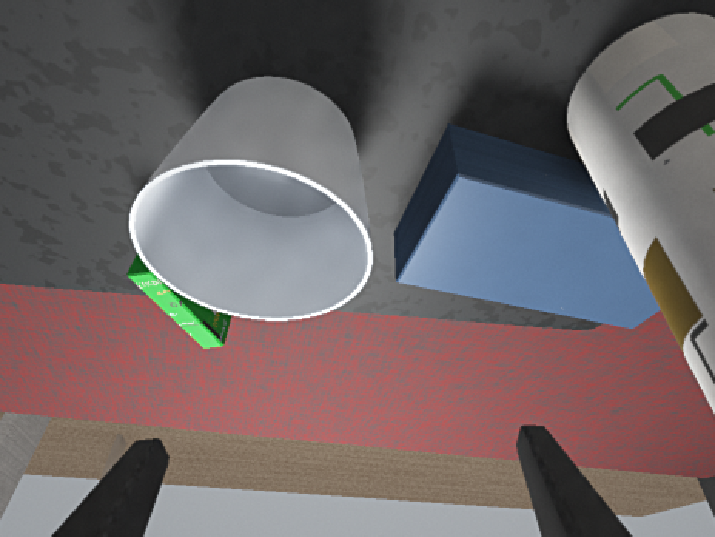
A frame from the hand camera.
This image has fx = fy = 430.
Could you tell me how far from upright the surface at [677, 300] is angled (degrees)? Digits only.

0

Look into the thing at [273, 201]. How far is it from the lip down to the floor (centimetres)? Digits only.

4.9

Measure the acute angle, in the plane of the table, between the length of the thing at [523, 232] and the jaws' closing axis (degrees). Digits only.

19

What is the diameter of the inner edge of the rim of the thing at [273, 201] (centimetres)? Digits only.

7.0

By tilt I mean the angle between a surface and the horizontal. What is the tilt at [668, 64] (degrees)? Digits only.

90

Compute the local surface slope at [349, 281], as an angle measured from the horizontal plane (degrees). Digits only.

85

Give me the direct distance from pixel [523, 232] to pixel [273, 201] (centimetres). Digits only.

10.2

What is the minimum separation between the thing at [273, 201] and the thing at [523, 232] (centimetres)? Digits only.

2.4

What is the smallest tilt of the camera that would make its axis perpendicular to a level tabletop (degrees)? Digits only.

50

